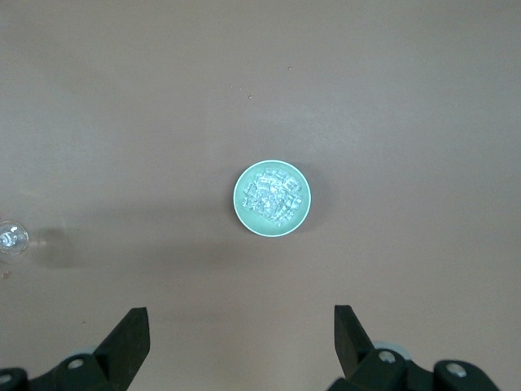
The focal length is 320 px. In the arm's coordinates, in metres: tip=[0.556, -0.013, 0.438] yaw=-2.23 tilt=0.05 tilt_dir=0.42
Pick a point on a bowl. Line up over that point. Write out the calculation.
Bowl: pixel (240, 199)
Going straight down, the gripper lands at: (263, 208)
Gap right in the image ≈ -0.041 m
Gap up in the image ≈ 0.016 m
Image right, in the arm's axes = (cos(yaw), sin(yaw)) = (cos(-2.23), sin(-2.23)) = (-0.612, -0.790)
Image up, in the arm's axes = (-sin(yaw), cos(yaw)) = (0.790, -0.612)
Move = gap right · image right + gap up · image up = -0.041 · (-0.612, -0.790) + 0.016 · (0.790, -0.612) = (0.038, 0.023) m
Goal = tip + move = (0.556, -0.013) + (0.038, 0.023) = (0.594, 0.010) m
Length of the move = √(0.038² + 0.023²) = 0.044 m
Lined up already (within 0.02 m)? 0.044 ≥ 0.02, so no
